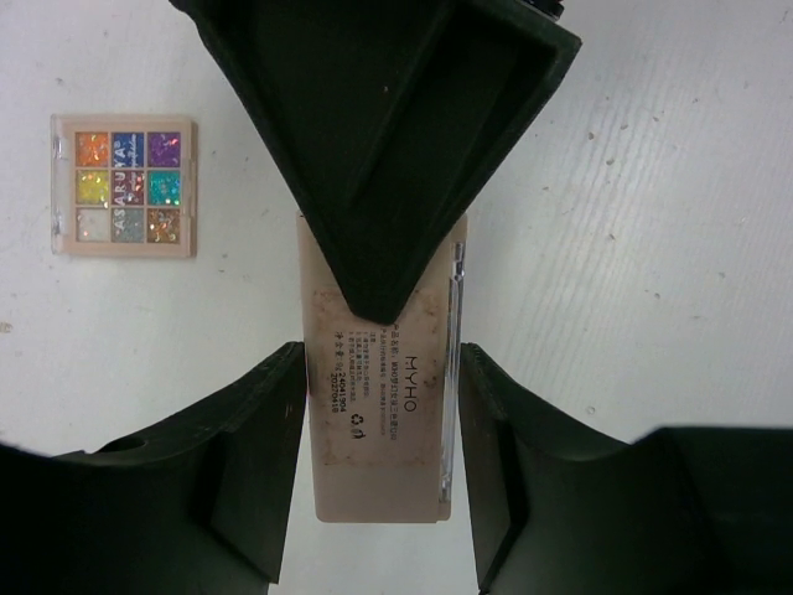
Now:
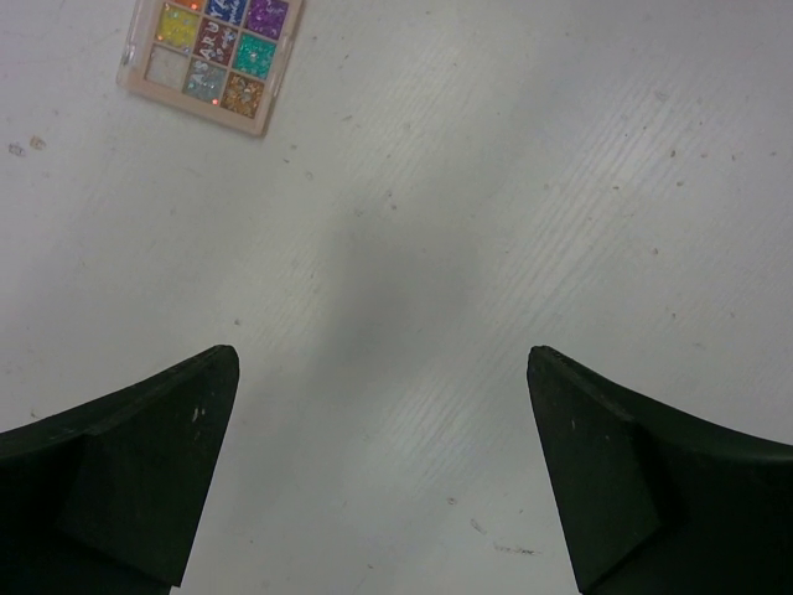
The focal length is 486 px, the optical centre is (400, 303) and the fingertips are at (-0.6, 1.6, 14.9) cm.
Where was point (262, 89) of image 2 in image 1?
[179, 214]
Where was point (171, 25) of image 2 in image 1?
[87, 187]
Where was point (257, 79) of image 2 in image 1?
[172, 207]
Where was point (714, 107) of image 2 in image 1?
[614, 77]
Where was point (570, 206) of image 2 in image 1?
[506, 221]
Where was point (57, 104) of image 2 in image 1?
[14, 288]
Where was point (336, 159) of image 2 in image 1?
[266, 253]
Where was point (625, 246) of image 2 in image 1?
[577, 242]
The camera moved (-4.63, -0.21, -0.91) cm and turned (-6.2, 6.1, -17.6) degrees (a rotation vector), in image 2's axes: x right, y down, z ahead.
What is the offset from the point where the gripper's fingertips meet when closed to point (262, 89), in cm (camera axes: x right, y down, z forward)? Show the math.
Match in image 1: (179, 214)
Lens distortion: small
Without the rotation = (179, 214) rotated by (6.2, -6.1, 17.6) degrees = (155, 75)
Disparity in x = 155 - 262 = -107 px
Pixels from centre = 155 - 400 = -245 px
Depth = (focal length * move right - pixels from centre * move ahead) / disparity = (486 * (-4.63) - (-245) * (-0.91)) / (-107) = (-2250.18 - 222.95) / (-107) = -2473.13 / (-107) = 23.1 cm
Right of the camera = (x - centre x) * depth / focal length = (262 - 400) * 23.1 / 486 = -6.6 cm
Down from the camera = (y - centre y) * depth / focal length = (89 - 303) * 23.1 / 486 = -10.2 cm
Offset = (right, down, depth) - fingertips = (-6.6, -10.2, 23.1) - (-0.6, 1.6, 14.9) = (-6.0, -11.8, 8.2) cm
If I closed now, would that point be between the fingertips? no
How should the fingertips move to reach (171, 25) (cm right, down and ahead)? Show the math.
Match in image 1: (87, 187)
Lens distortion: small
Without the rotation = (87, 187) rotated by (6.2, -6.1, 17.6) degrees = (58, 9)
Disparity in x = 58 - 171 = -113 px
Pixels from centre = 58 - 400 = -342 px
Depth = (focal length * move right - pixels from centre * move ahead) / disparity = (486 * (-4.63) - (-342) * (-0.91)) / (-113) = (-2250.18 - 311.22) / (-113) = -2561.4 / (-113) = 22.7 cm
Right of the camera ~ -10.8 cm
Down from the camera ~ -13.2 cm
Offset = (right, down, depth) - fingertips = (-10.8, -13.2, 22.7) - (-0.6, 1.6, 14.9) = (-10.2, -14.8, 7.8) cm
If I closed now, would that point be between the fingertips? no
